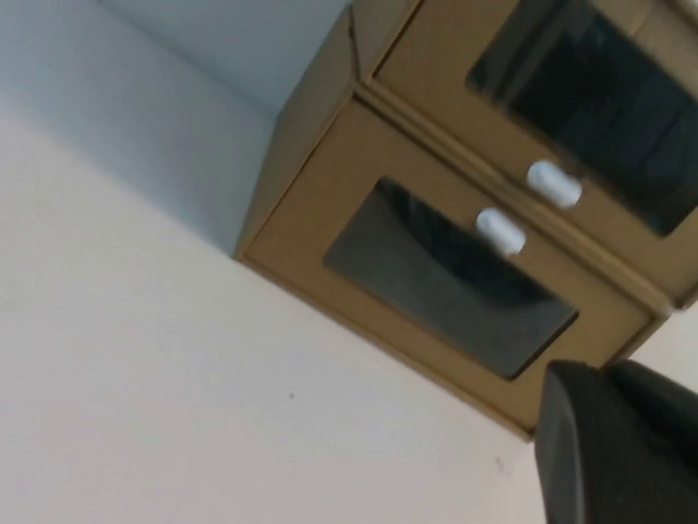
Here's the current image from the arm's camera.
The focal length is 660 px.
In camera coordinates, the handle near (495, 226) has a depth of 15.9 inches.
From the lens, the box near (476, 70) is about 14.8 inches away.
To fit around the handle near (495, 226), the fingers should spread 0.7 inches.
